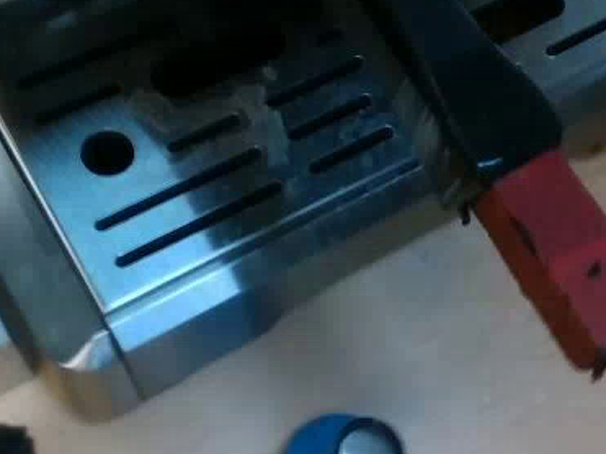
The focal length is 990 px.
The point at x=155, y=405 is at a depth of 384 mm.
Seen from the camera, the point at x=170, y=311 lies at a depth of 343 mm.
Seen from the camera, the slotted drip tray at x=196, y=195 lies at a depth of 359 mm.
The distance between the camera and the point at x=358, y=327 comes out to 405 mm.
